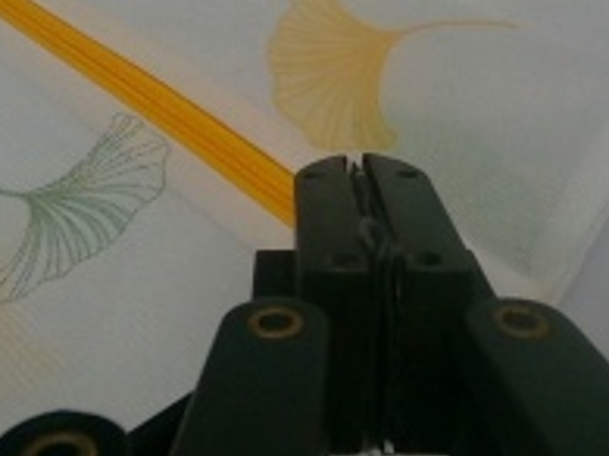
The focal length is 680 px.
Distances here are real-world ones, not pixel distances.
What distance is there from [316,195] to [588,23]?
0.11 metres

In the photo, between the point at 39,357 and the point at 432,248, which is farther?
the point at 39,357

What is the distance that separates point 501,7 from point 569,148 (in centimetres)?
4.4

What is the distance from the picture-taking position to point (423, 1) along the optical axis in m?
0.17

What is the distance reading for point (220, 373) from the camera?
6.3 centimetres

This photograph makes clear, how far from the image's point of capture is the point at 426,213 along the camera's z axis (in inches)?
3.42

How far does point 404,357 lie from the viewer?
0.08 metres

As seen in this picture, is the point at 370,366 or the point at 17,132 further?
the point at 17,132

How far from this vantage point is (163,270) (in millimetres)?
153

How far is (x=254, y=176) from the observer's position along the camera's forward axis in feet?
0.52

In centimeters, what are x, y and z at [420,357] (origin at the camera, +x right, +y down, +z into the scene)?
(1.3, 1.4, 7.7)

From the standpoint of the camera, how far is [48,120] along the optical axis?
0.577 feet

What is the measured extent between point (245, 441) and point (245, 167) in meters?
0.11

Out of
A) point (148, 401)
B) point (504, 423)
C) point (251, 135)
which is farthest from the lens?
point (251, 135)

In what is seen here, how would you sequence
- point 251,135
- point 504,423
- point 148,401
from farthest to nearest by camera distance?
point 251,135, point 148,401, point 504,423

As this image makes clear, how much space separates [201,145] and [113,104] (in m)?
0.03

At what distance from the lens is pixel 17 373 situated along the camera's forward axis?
0.488 ft

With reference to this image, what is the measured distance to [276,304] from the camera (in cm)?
7.3

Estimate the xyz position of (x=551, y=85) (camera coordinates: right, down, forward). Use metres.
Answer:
(0.058, -0.033, 0.157)

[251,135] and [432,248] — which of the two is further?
[251,135]

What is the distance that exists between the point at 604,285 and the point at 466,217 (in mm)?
30

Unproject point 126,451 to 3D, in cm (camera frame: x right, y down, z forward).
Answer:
(-1.5, 1.8, 5.7)

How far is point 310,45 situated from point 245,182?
0.138 feet
